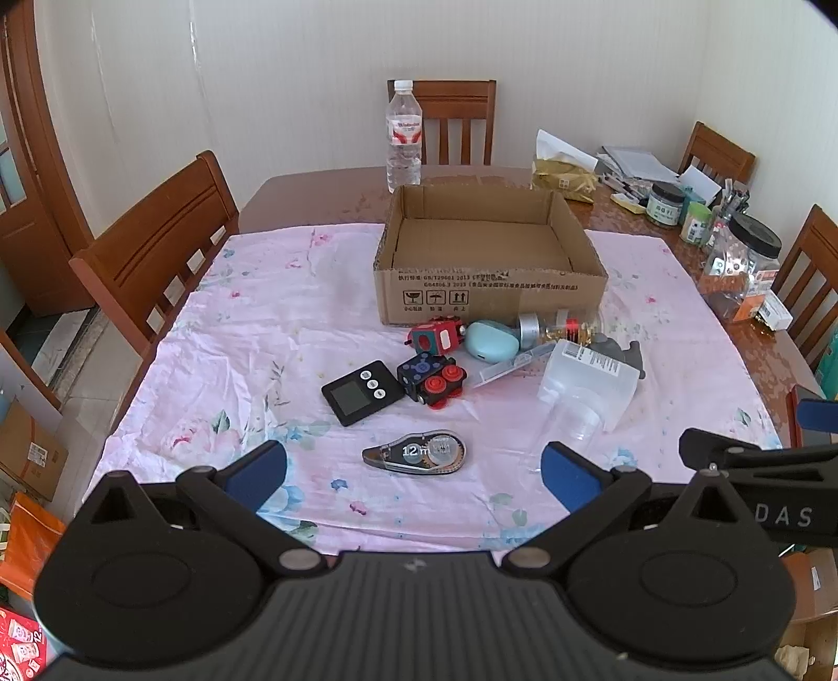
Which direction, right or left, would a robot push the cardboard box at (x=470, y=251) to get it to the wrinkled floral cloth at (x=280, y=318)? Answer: left
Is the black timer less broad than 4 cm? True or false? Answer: false
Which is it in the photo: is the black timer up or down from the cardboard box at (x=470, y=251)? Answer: down
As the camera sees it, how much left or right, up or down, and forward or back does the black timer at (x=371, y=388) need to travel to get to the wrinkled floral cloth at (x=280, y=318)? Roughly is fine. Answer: left 12 cm, up 8 cm and forward 8 cm
